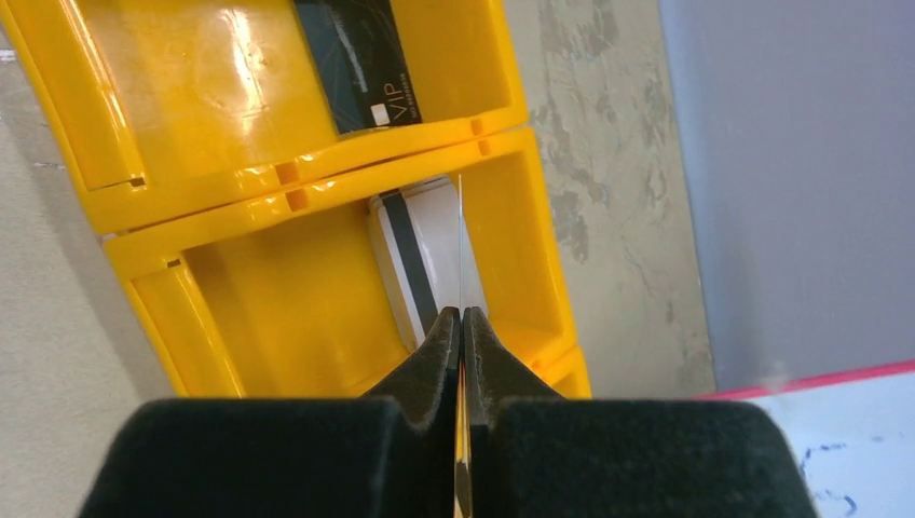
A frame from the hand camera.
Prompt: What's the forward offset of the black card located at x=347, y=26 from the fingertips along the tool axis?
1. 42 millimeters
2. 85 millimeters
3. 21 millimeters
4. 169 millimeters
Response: 4. 169 millimeters

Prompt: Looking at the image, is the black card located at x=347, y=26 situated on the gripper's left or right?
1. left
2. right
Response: 1. left

